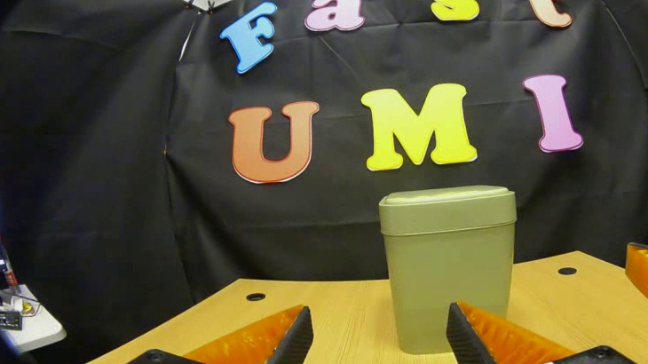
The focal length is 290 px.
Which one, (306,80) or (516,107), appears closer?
(516,107)

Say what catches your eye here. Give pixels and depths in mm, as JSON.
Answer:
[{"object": "garbage bin", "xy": [447, 269], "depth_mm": 318}]

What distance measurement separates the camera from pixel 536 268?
579 mm

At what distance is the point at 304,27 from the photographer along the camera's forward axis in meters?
0.92

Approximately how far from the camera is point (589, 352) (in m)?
0.05

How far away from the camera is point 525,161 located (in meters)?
0.66

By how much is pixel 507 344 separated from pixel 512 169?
0.77 m

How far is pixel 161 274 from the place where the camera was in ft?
2.55

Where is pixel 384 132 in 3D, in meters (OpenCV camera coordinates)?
(0.180, -0.170, 0.831)

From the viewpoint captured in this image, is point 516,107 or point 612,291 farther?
point 516,107

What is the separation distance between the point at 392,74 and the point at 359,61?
0.12m

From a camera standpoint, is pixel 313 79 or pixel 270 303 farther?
pixel 313 79

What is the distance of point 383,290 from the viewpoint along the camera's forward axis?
25.41 inches

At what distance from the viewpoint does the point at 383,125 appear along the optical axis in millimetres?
835

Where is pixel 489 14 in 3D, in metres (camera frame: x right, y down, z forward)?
(0.525, -0.678, 0.699)

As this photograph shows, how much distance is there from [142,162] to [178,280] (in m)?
0.45

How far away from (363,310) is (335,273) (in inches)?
10.71

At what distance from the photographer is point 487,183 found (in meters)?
0.71
